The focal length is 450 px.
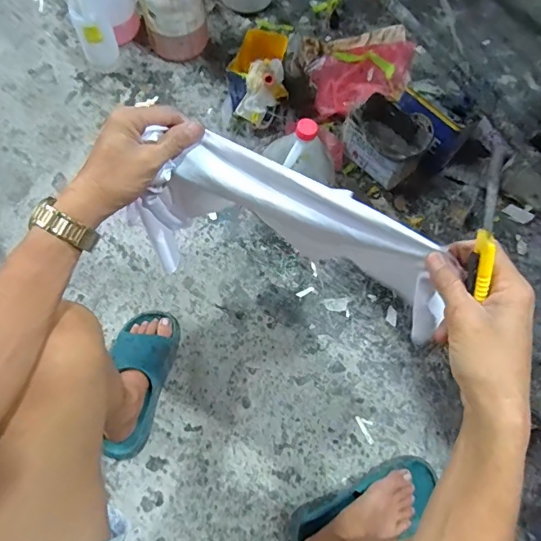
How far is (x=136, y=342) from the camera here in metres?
0.820

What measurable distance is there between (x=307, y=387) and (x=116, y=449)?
14.25 inches

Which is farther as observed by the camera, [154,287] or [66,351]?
[154,287]

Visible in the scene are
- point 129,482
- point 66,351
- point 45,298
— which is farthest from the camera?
point 129,482

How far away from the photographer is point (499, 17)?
127.5 cm

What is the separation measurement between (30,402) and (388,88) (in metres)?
1.011

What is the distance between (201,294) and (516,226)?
0.727 m

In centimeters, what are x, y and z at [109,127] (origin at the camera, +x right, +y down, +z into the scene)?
(-13.4, -12.0, 37.5)

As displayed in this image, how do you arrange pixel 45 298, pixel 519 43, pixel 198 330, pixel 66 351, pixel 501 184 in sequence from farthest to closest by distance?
pixel 519 43 > pixel 501 184 > pixel 198 330 > pixel 66 351 > pixel 45 298

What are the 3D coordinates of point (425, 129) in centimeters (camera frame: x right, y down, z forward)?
(33.4, -30.4, 96.6)

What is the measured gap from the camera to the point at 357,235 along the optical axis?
15.41 inches

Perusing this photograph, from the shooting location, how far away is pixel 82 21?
1006 mm

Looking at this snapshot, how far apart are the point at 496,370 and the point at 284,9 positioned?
124.4 centimetres

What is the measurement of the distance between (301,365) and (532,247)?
1.956 feet

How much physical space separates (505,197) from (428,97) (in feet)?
0.969

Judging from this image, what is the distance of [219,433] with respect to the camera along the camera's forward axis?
0.830 m

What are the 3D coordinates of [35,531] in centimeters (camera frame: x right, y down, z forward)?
(-21.1, 23.5, 40.3)

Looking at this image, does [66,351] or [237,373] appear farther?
[237,373]

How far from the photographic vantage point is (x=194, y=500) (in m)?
0.784

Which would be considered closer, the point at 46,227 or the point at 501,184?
the point at 46,227

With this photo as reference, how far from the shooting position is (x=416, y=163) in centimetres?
101.5

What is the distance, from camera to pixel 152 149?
39.1 cm

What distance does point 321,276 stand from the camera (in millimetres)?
954
